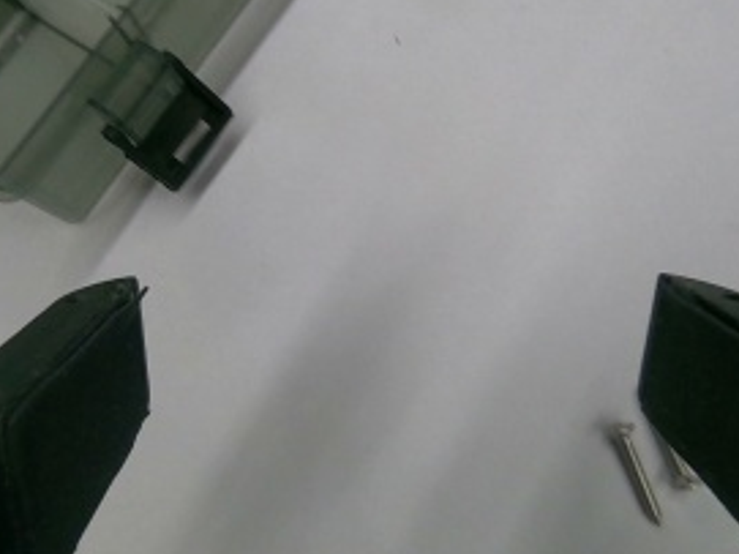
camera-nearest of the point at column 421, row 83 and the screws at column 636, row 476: the screws at column 636, row 476
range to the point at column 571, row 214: 16 cm
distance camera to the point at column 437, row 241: 16 cm
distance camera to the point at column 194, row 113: 15 cm
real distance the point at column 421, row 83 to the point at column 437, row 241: 5 cm
